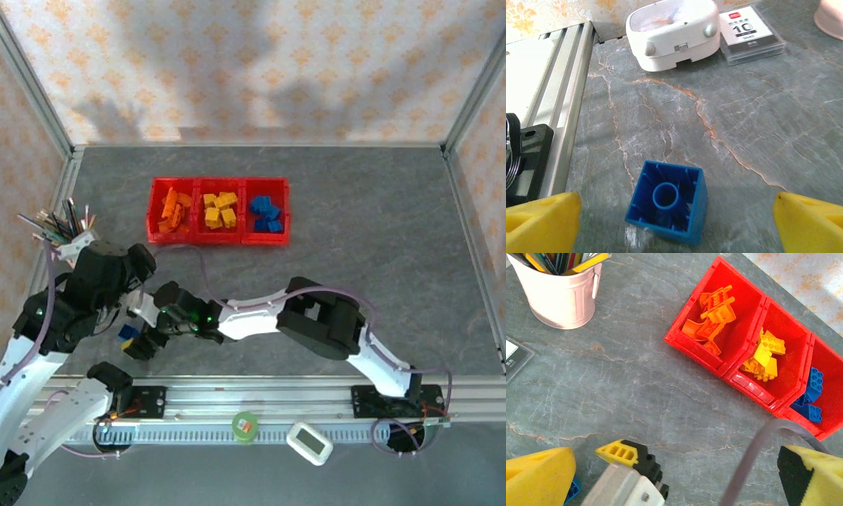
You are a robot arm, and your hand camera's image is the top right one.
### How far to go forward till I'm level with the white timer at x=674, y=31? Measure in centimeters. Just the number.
12.4

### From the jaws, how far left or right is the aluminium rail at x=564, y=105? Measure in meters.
left 0.121

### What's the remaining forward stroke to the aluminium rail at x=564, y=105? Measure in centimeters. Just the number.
13.9

